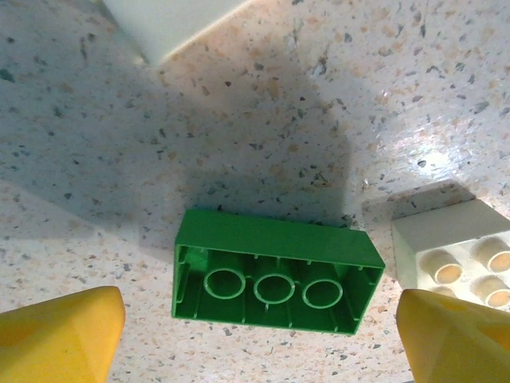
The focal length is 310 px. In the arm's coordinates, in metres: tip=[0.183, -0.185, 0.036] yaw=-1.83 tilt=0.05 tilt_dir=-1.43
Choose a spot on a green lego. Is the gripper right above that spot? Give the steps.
Green lego: pixel (276, 275)
Going straight down, the gripper lands at: (258, 291)
Error right in the picture ≈ 0.005 m
Error up in the picture ≈ 0.008 m
Picture right, in the arm's axes = (cos(yaw), sin(yaw)) = (cos(-1.83), sin(-1.83)) = (-0.256, -0.967)
Picture up, in the arm's axes = (-sin(yaw), cos(yaw)) = (0.967, -0.256)
Move = error right × picture right + error up × picture up = 0.005 × (-0.256, -0.967) + 0.008 × (0.967, -0.256) = (0.006, -0.007) m
Goal = tip + move = (0.183, -0.185) + (0.006, -0.007) = (0.189, -0.192) m
Distance to move = √(0.006² + (-0.007)²) = 0.009 m
Lined up (within 0.02 m)? 0.009 < 0.02, so yes
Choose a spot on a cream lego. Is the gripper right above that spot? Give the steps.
Cream lego: pixel (455, 255)
Going straight down, the gripper lands at: (258, 291)
Error right in the picture ≈ 0.062 m
Error up in the picture ≈ 0.010 m
Picture right, in the arm's axes = (cos(yaw), sin(yaw)) = (cos(-1.83), sin(-1.83)) = (-0.256, -0.967)
Picture up, in the arm's axes = (-sin(yaw), cos(yaw)) = (0.967, -0.256)
Move = error right × picture right + error up × picture up = 0.062 × (-0.256, -0.967) + 0.010 × (0.967, -0.256) = (-0.006, -0.063) m
Goal = tip + move = (0.183, -0.185) + (-0.006, -0.063) = (0.177, -0.248) m
Distance to move = √((-0.006)² + (-0.063)²) = 0.063 m
Lined up (within 0.02 m)? 0.063 ≥ 0.02, so no
